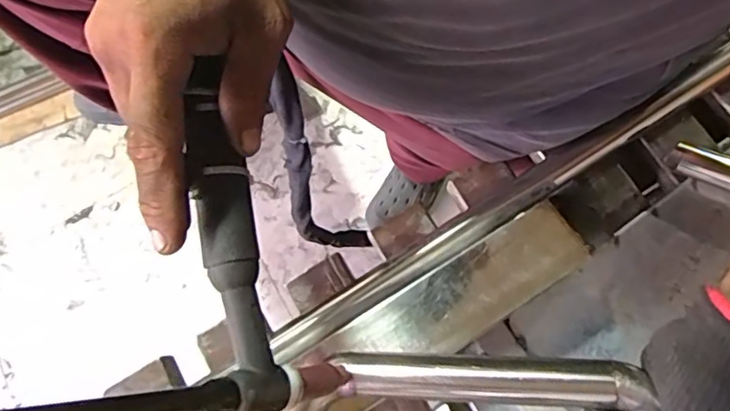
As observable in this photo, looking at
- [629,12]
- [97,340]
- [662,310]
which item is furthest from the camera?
[97,340]

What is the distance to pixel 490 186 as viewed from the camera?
0.459 metres

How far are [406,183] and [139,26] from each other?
1079 millimetres

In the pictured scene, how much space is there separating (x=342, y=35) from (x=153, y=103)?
12.9cm

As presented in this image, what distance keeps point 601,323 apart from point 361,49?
10.49 inches

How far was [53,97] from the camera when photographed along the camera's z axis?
4.858ft

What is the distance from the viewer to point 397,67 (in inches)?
13.75

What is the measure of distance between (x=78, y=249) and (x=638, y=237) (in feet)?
4.254

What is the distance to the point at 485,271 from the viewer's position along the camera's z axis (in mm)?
369

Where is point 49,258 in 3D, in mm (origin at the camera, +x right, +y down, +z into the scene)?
(-729, 119, 1394)

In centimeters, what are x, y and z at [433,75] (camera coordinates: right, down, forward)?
(4.2, -7.9, 34.5)

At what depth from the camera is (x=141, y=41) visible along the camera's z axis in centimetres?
23.7

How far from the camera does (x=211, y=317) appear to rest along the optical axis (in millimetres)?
1295

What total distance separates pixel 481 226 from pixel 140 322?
1.091 metres

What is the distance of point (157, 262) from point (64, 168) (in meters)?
0.344

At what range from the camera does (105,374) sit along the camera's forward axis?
1.290 meters

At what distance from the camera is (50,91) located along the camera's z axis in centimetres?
148.3

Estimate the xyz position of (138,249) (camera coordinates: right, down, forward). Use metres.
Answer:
(-0.518, 0.097, 1.370)

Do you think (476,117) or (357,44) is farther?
(476,117)

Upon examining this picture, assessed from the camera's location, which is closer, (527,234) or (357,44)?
(357,44)

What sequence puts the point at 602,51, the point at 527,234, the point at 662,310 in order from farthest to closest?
1. the point at 662,310
2. the point at 527,234
3. the point at 602,51

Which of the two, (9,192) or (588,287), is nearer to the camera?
(588,287)

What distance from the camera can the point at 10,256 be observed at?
1395 mm
